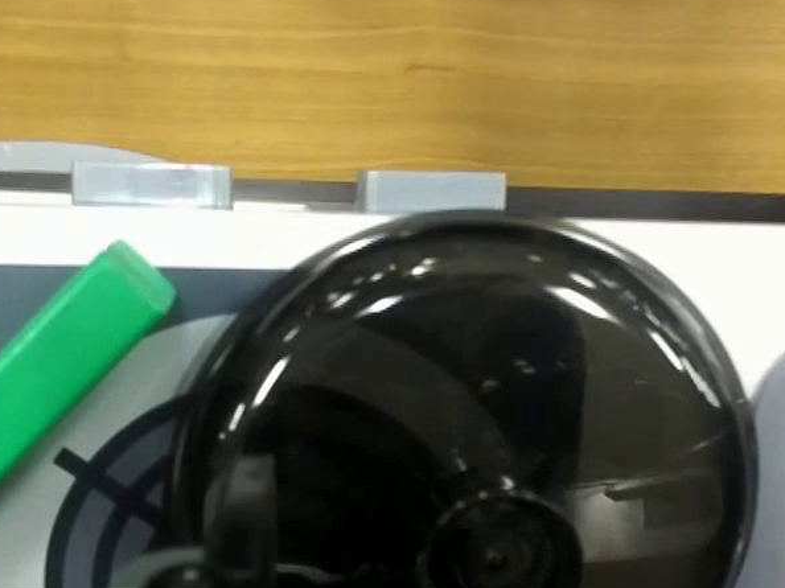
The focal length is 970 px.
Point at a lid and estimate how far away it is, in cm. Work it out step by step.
Pixel: (464, 448)
Opposite edges: (231, 328), (735, 558)
Apparent size = sqrt((735 - 231)^2 + (558 - 328)^2) = 554 px
Actual size ≈ 11.4 cm
Depth = focal length * actual size / apparent size = 970 * 11.4 / 554 = 20.0 cm
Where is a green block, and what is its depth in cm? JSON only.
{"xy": [112, 303], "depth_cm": 16.9}
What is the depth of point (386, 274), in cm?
18.5
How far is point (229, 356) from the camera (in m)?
0.187
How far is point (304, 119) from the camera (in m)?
0.694
